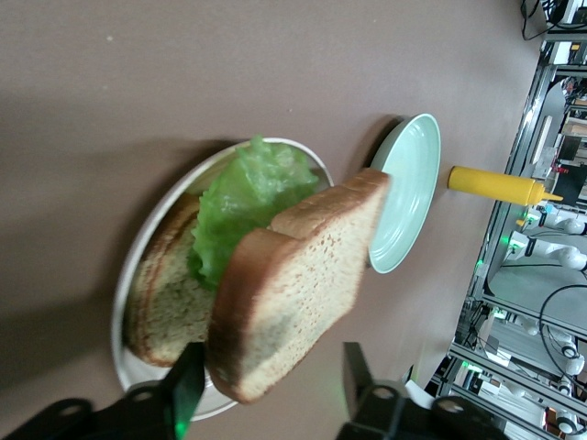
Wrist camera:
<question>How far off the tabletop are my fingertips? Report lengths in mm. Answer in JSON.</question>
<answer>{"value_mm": 90}</answer>
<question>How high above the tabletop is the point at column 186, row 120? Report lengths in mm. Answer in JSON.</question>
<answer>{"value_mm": 0}</answer>
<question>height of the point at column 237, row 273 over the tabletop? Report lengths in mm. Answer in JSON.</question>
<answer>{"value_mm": 79}</answer>
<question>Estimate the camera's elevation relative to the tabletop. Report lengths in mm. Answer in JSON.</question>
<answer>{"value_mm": 172}</answer>
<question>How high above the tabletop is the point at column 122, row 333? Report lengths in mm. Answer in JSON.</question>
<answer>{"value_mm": 17}</answer>
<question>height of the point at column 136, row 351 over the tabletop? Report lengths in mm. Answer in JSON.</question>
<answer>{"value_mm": 21}</answer>
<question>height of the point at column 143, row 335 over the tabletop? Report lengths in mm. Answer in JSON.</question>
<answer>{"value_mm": 25}</answer>
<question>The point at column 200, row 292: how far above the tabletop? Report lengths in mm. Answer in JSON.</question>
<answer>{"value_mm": 27}</answer>
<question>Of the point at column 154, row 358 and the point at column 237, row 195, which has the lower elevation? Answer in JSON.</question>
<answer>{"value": "point at column 154, row 358"}</answer>
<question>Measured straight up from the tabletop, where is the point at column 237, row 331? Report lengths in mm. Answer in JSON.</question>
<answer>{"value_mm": 86}</answer>
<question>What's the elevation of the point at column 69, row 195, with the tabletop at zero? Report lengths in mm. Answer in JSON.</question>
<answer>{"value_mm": 0}</answer>
